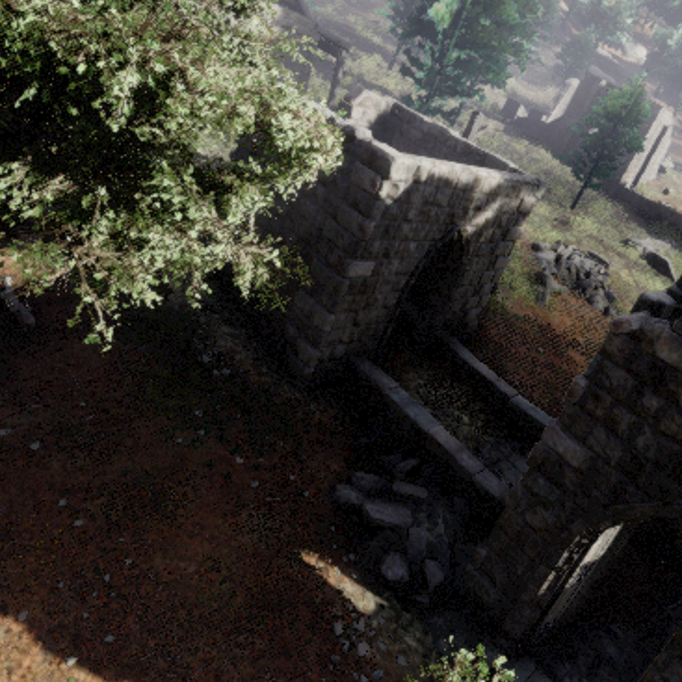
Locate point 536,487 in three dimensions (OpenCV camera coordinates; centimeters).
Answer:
(296, 213, 902)

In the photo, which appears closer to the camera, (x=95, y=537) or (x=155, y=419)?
(x=95, y=537)

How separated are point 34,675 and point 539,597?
6.46 metres

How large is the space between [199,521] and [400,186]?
250 inches

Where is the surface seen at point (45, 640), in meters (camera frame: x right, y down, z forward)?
(-3.24, 3.26, 7.95)

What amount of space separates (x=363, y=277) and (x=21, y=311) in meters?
5.90

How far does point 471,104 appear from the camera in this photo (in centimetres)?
4280

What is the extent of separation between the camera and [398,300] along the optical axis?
1304cm

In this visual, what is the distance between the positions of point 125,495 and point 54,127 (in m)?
5.23

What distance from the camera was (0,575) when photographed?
27.0ft

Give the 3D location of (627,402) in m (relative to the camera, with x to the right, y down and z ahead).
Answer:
(3.88, 0.81, 7.80)

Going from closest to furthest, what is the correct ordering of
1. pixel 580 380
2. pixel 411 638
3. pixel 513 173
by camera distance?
pixel 580 380 < pixel 411 638 < pixel 513 173

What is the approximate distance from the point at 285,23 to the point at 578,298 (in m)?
17.5

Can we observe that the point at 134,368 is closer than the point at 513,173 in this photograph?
Yes

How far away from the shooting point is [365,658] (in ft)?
29.5

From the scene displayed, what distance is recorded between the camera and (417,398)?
13.9 metres

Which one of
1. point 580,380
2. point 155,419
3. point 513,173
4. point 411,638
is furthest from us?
point 513,173

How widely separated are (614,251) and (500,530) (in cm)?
2323

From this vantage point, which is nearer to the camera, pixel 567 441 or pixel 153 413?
pixel 567 441

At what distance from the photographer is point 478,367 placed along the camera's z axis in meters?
14.7

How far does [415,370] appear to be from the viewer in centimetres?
1470

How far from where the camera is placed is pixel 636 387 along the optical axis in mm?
7673

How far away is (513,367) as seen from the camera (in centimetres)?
1646
